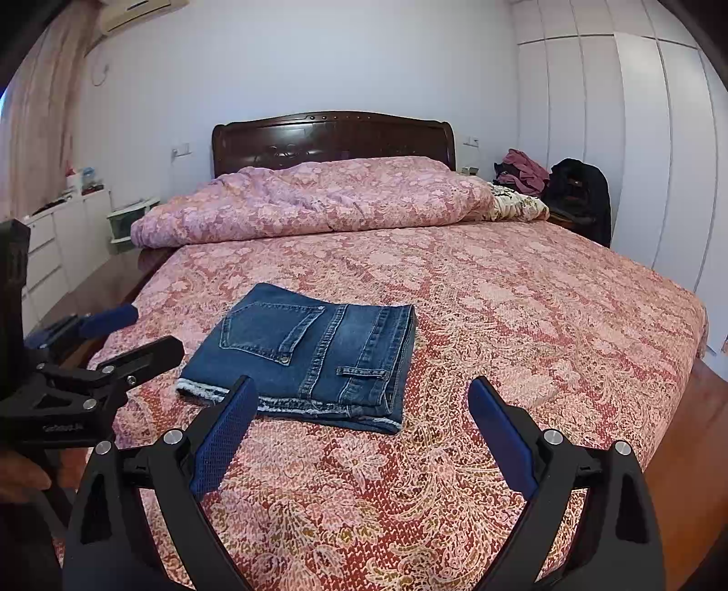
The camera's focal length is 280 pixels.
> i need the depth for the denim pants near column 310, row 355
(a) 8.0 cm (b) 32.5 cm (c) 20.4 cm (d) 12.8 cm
b
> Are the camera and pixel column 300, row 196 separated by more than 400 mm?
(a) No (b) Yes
b
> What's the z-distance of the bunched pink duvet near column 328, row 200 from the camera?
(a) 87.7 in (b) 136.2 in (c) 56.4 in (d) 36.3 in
d
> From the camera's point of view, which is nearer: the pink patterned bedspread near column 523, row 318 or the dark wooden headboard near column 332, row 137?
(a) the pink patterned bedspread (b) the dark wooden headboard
a
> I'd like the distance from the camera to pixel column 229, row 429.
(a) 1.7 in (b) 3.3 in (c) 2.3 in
b
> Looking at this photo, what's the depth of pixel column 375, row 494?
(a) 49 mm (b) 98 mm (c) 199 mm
c
